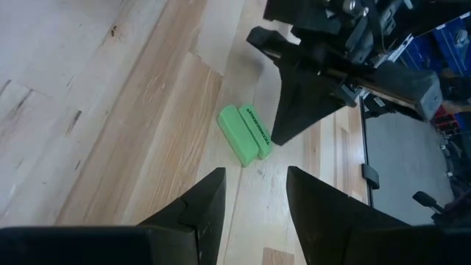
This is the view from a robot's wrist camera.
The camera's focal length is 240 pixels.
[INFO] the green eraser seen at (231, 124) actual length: 57 millimetres
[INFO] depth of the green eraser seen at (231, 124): 225 millimetres
